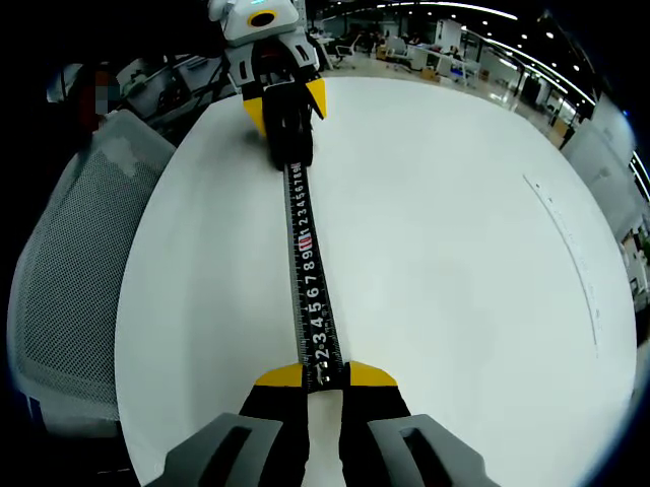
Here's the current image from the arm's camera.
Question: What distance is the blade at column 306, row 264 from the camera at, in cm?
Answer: 14.3 centimetres

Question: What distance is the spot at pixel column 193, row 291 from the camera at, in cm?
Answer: 14.8 centimetres

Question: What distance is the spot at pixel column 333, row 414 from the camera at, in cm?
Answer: 10.7 centimetres

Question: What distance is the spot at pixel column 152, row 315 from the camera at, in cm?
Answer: 13.8 centimetres

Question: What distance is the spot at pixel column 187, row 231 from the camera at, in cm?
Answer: 17.4 centimetres

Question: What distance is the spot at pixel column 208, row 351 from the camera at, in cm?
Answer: 12.7 centimetres

